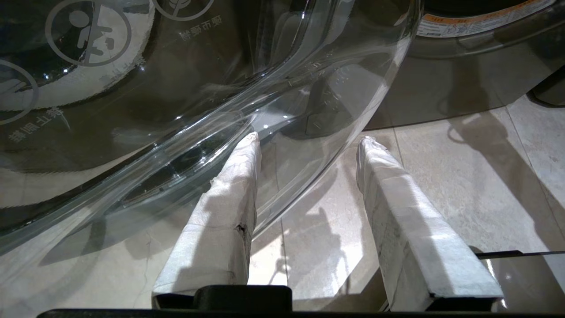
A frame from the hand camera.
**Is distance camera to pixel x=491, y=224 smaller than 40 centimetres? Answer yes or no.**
No

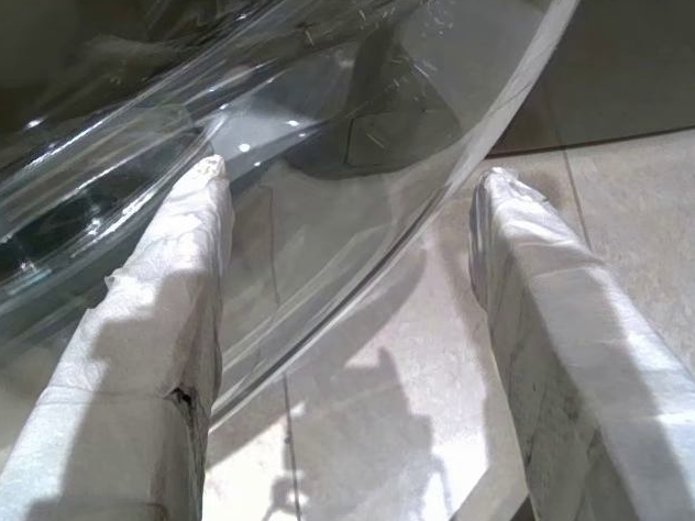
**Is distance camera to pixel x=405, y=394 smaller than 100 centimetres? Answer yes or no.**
Yes

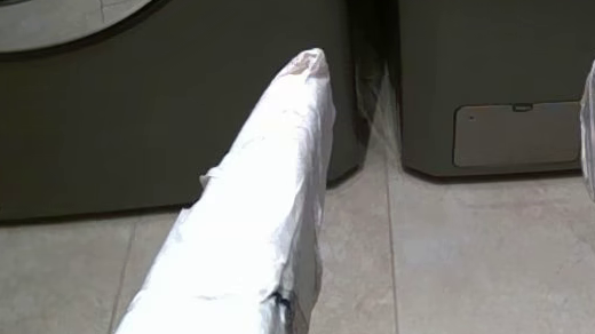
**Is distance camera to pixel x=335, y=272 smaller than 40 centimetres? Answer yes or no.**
No

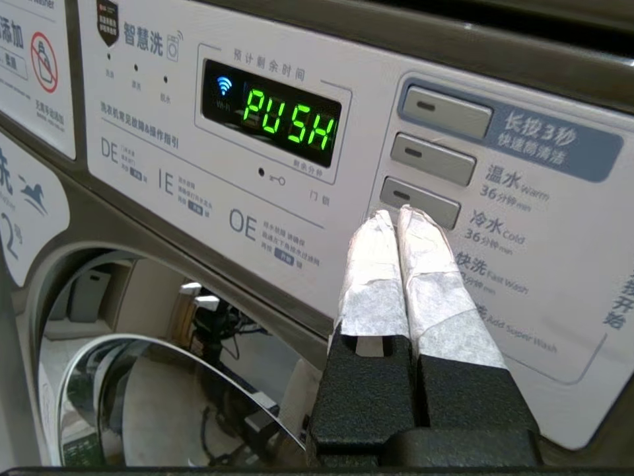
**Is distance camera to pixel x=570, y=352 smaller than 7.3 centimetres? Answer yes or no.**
No

